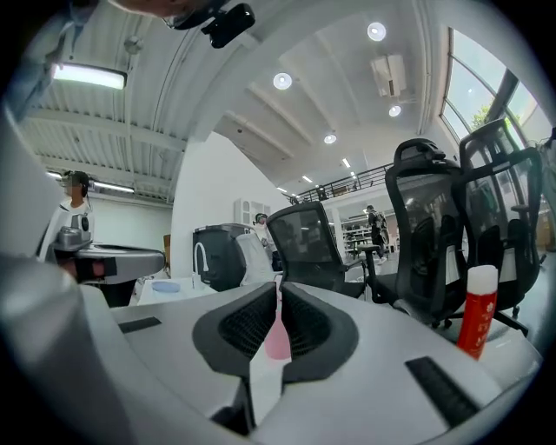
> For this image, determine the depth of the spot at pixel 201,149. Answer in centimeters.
Roughly 165.0 centimeters.
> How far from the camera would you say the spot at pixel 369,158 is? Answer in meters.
Around 4.468 meters.
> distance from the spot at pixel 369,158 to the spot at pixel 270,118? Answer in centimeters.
Straight line: 438.7 centimeters.
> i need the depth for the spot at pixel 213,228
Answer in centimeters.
128.1 centimeters from the camera.
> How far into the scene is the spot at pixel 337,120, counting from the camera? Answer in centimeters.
Around 437.7 centimeters.
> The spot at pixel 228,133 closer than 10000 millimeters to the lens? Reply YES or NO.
YES
